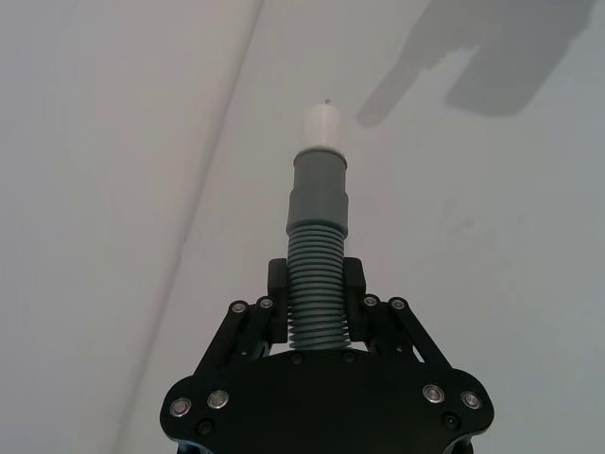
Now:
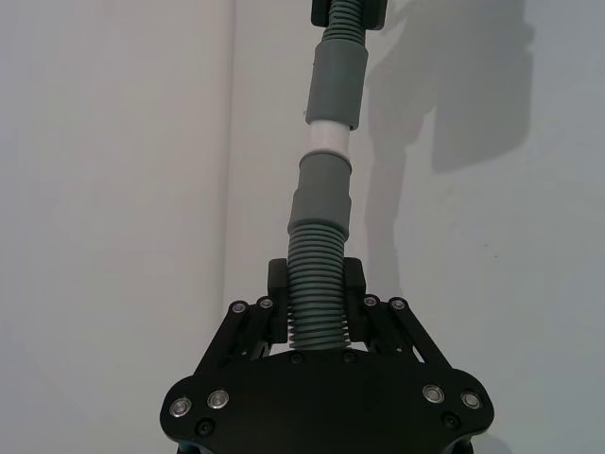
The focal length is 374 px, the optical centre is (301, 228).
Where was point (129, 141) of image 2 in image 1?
[137, 54]
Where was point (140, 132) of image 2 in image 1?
[150, 49]
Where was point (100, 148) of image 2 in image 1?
[103, 48]
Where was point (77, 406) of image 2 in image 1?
out of view
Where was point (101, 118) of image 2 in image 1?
[115, 16]
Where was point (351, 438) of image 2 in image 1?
on the gripper
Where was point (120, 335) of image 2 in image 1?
[58, 256]
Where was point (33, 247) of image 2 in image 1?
out of view
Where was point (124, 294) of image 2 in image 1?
[76, 214]
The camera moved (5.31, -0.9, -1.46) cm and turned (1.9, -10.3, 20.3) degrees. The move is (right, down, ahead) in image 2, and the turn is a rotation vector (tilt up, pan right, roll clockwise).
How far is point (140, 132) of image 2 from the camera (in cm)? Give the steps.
In image 1: (150, 49)
Lens distortion: small
Without the rotation = (150, 49) rotated by (-1.9, 10.3, -20.3) degrees = (178, 122)
Disparity in x = 178 - 140 = 38 px
Pixels from centre = 178 - 301 = -123 px
Depth = (focal length · move right - pixels from centre · move ahead) / disparity = (374 · 5.31 - (-123) · (-1.46)) / 38 = (1985.94 - 179.58) / 38 = 1806.36 / 38 = 47.5 cm
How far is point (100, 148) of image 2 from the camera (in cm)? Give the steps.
In image 1: (103, 48)
Lens distortion: small
Without the rotation = (103, 48) rotated by (-1.9, 10.3, -20.3) degrees = (141, 138)
Disparity in x = 141 - 100 = 41 px
Pixels from centre = 141 - 301 = -160 px
Depth = (focal length · move right - pixels from centre · move ahead) / disparity = (374 · 5.31 - (-160) · (-1.46)) / 41 = (1985.94 - 233.6) / 41 = 1752.34 / 41 = 42.7 cm
